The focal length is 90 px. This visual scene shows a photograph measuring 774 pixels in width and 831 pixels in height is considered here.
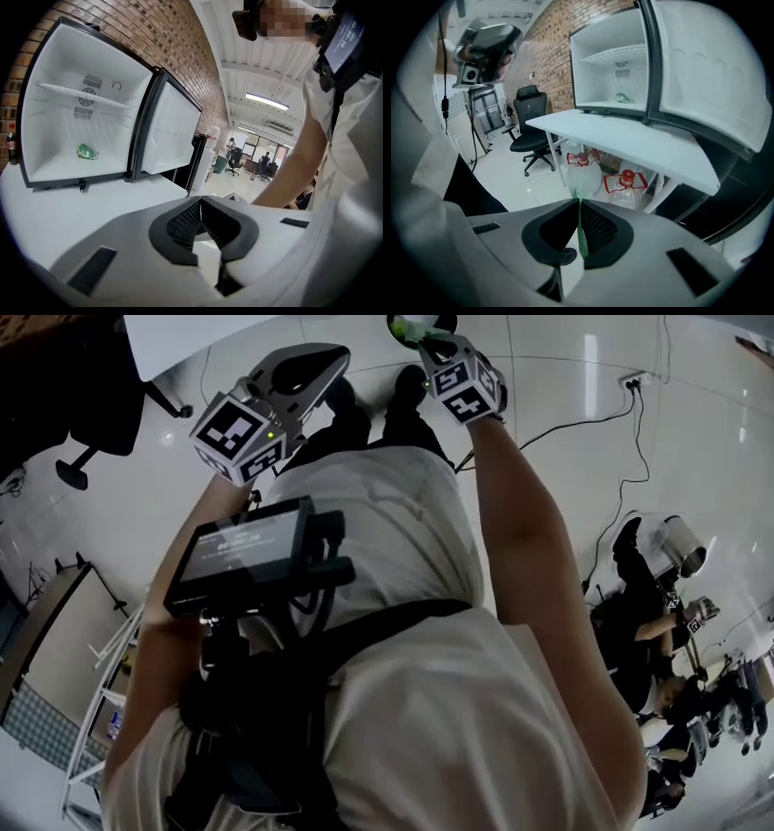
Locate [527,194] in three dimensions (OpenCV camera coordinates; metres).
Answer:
(-0.635, 0.478, 0.889)

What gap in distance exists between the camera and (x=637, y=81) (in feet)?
1.152

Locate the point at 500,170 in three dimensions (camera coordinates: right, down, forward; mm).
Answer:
(-1451, 310, 1250)

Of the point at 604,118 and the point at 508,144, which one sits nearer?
the point at 604,118

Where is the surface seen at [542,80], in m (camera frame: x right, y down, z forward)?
(-0.639, -1.148, 1.133)

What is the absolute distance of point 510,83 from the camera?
240.5cm

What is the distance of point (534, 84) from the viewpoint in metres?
1.333

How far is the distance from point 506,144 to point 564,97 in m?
2.299

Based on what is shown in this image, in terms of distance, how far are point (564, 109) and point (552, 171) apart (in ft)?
2.767

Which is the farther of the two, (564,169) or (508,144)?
(508,144)

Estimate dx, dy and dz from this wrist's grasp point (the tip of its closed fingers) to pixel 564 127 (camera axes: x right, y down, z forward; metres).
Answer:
(-0.051, -0.138, 0.183)

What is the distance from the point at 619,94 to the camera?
39.6 cm

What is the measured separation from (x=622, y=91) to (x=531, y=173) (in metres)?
1.358

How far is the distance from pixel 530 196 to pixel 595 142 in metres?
1.044

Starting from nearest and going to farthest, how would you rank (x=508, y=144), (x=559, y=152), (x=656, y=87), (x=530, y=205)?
(x=656, y=87) → (x=530, y=205) → (x=559, y=152) → (x=508, y=144)

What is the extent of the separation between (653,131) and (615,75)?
0.440 m

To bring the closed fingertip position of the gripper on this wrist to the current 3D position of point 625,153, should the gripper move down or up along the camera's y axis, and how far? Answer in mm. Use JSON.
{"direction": "up", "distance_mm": 52}

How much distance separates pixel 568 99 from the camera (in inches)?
38.48

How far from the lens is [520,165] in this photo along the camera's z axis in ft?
4.346

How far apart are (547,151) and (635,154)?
1.367 m

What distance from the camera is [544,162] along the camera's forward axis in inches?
52.16

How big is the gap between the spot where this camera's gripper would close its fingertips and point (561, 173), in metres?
0.824

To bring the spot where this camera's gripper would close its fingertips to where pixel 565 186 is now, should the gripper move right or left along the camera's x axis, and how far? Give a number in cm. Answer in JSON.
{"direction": "left", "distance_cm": 18.3}

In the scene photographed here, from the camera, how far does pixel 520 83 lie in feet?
5.695

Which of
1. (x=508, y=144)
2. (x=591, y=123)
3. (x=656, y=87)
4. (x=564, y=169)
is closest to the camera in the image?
(x=656, y=87)

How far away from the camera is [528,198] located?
2.796 ft
